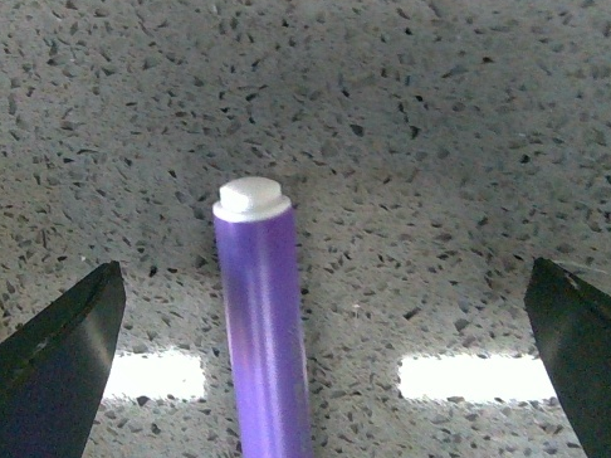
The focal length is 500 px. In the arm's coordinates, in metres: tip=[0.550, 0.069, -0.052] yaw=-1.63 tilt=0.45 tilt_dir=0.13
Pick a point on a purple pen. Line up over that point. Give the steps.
Purple pen: pixel (255, 239)
Going straight down, the gripper lands at: (315, 270)
Gap right in the image ≈ -0.012 m
Gap up in the image ≈ 0.009 m
Image right, in the arm's axes = (cos(yaw), sin(yaw)) = (cos(-1.63), sin(-1.63)) = (-0.059, -0.998)
Image up, in the arm's axes = (-sin(yaw), cos(yaw)) = (0.998, -0.059)
Move = gap right * image right + gap up * image up = -0.012 * (-0.059, -0.998) + 0.009 * (0.998, -0.059) = (0.010, 0.011) m
Goal = tip + move = (0.550, 0.069) + (0.010, 0.011) = (0.560, 0.080) m
Length of the move = sqrt(0.010^2 + 0.011^2) = 0.015 m
Lined up already (within 0.02 m)? 0.015 < 0.02, so yes
